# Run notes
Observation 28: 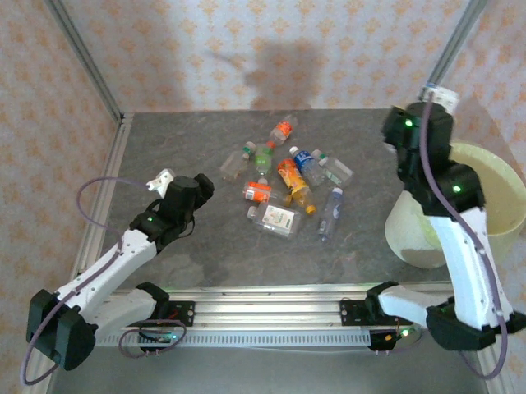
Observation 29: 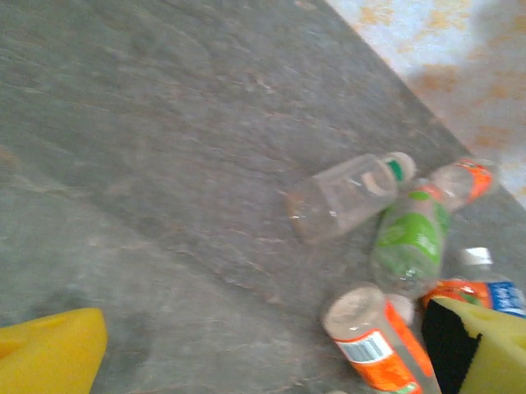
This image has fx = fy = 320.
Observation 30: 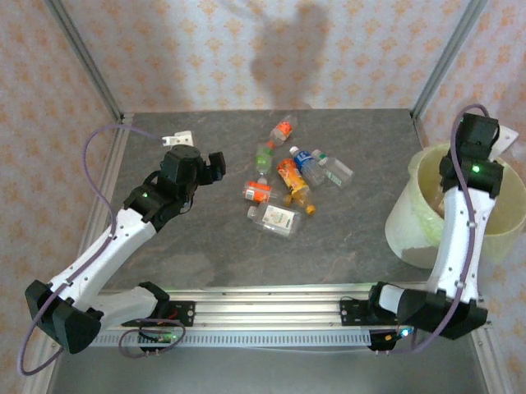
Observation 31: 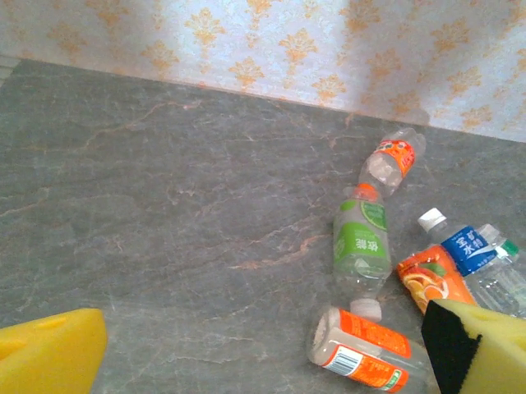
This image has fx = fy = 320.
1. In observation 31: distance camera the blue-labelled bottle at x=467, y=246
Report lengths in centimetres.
roughly 38.8 centimetres
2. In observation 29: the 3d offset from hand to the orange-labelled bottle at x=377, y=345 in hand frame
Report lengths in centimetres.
8.9 centimetres right, 14.1 centimetres down, 10.7 centimetres forward
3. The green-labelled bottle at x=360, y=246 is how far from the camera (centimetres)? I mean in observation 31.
roughly 36.5 centimetres
